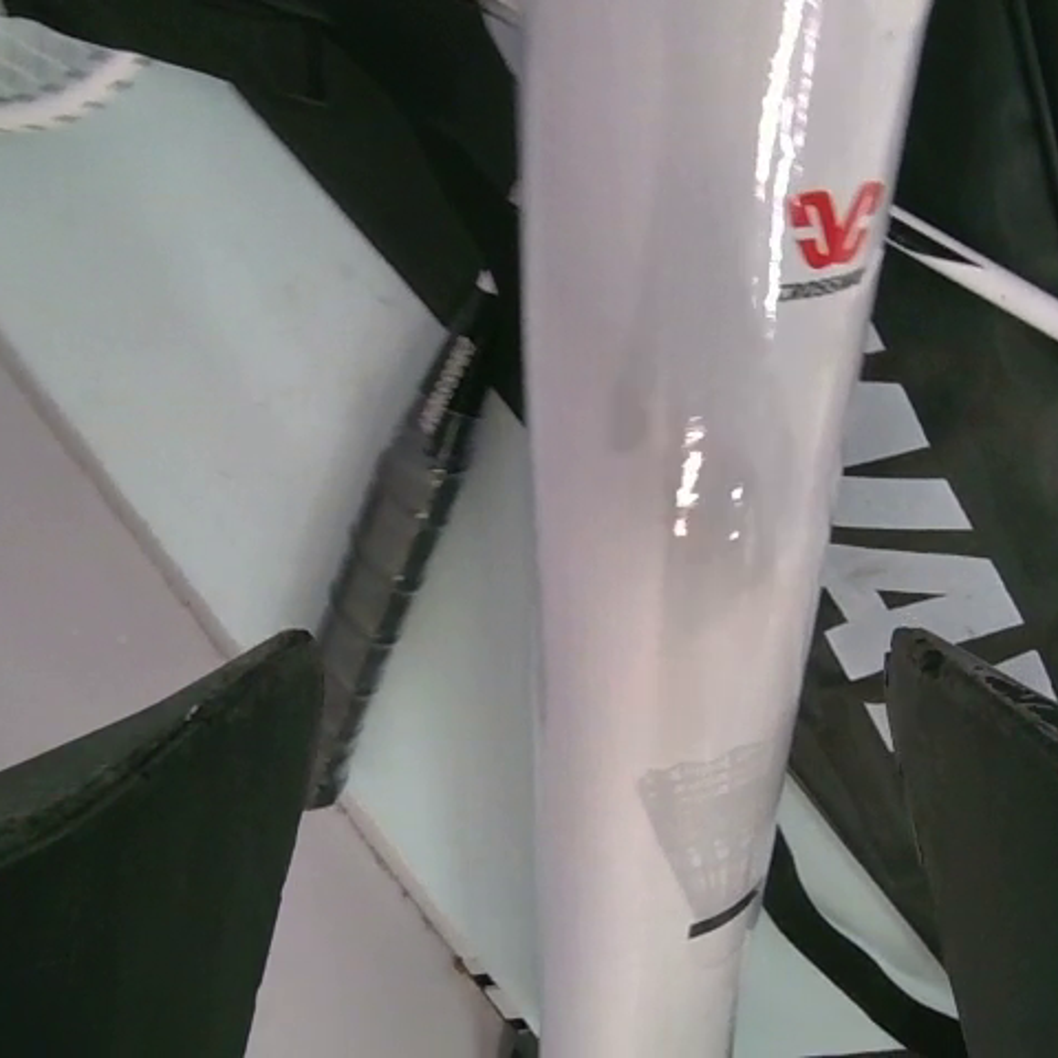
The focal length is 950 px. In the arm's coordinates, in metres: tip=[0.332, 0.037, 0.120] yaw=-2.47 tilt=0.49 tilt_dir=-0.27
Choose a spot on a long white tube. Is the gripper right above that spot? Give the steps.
Long white tube: at (710, 126)
Where the gripper would land: (653, 558)
Gap right in the image: about 0.007 m
Gap up in the image: about 0.073 m
Image right, in the arm's axes = (cos(yaw), sin(yaw)) = (cos(-2.47), sin(-2.47)) = (-0.783, -0.622)
Image up, in the arm's axes = (-sin(yaw), cos(yaw)) = (0.622, -0.783)
Move = gap right * image right + gap up * image up = 0.007 * (-0.783, -0.622) + 0.073 * (0.622, -0.783) = (0.040, -0.062) m
Goal = tip + move = (0.332, 0.037) + (0.040, -0.062) = (0.372, -0.025) m
Distance to move = sqrt(0.040^2 + (-0.062)^2) = 0.074 m
Lined up (within 0.02 m)? 0.074 >= 0.02, so no
